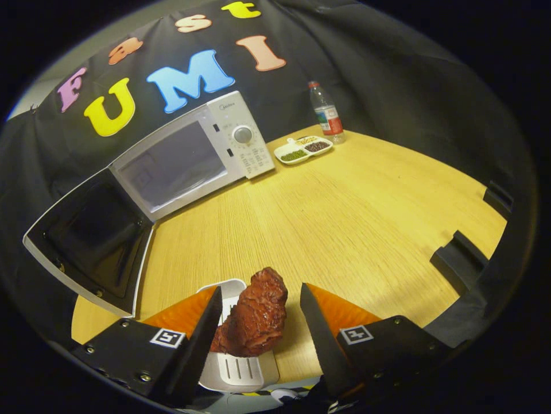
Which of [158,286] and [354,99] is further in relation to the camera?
[354,99]

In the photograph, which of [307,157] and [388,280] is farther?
[307,157]

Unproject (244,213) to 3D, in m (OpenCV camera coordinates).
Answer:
(-0.060, 0.015, 0.364)

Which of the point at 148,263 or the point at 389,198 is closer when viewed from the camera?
the point at 389,198

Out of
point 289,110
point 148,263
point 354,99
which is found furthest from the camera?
point 289,110

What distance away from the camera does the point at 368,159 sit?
1.219 ft

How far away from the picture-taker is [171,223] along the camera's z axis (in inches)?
16.75

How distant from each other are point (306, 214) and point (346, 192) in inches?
3.43

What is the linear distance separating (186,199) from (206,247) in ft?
0.681

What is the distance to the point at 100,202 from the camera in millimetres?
275

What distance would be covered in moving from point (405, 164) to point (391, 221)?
7.42 inches

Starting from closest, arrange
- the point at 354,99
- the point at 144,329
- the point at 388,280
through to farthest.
the point at 144,329 < the point at 388,280 < the point at 354,99

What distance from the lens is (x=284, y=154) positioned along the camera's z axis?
505 mm

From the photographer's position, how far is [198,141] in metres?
0.389

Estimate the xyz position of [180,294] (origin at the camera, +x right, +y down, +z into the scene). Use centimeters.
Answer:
(-15.2, 16.3, 24.5)

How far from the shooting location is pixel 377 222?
24.1 cm

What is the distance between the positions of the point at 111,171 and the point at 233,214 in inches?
13.60

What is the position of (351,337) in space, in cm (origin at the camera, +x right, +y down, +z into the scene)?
(3.7, 6.7, 6.0)

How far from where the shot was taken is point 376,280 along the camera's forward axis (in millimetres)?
176

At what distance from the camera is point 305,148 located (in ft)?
1.611

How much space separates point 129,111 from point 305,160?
84.6cm

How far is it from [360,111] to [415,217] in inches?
25.91

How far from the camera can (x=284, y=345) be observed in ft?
0.472
